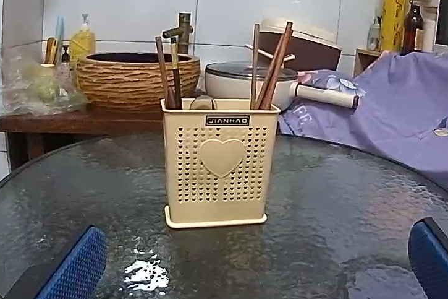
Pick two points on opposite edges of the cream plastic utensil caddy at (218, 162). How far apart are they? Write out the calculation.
Physical size ~ 13.1 cm
Edge pixels: (165, 165), (271, 160)
Size in pixels = sqrt((271 - 165)**2 + (165 - 160)**2) = 106 px
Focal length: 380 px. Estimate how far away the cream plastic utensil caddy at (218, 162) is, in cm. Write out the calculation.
Depth = focal length * physical size / size in pixels = 380 * 13.1 / 106 = 47.0 cm
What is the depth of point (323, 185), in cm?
64.4
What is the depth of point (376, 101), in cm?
111.0
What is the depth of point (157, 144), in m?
0.791
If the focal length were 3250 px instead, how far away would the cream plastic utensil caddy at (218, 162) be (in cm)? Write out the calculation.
Depth = focal length * physical size / size in pixels = 3250 * 13.1 / 106 = 401.7 cm
